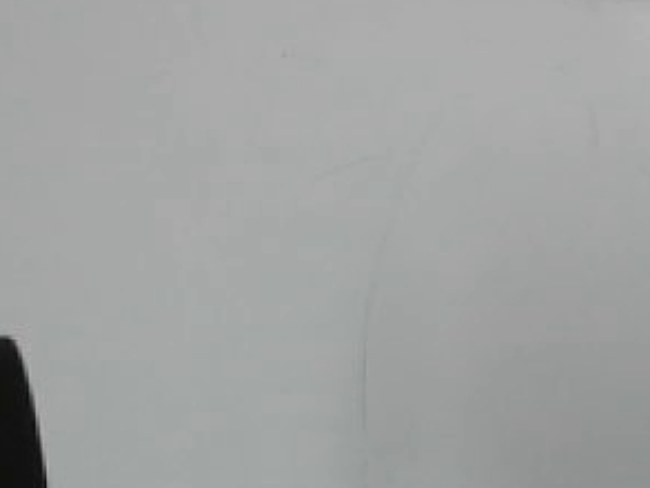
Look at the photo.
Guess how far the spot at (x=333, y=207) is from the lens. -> around 46.6 centimeters
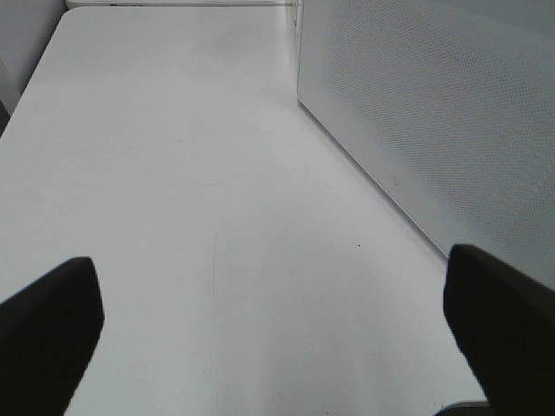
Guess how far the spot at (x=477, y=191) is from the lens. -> around 34.2 centimeters
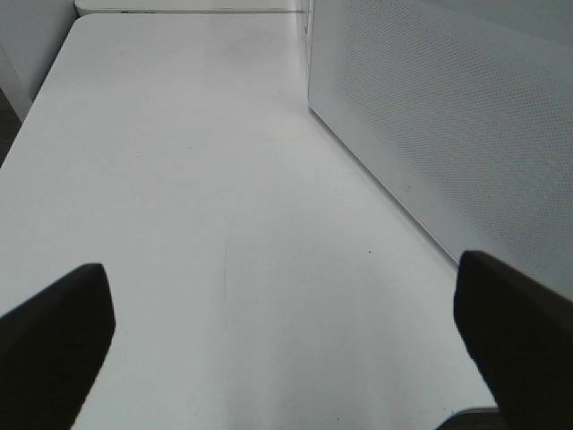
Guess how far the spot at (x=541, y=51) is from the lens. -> around 26.1 centimeters
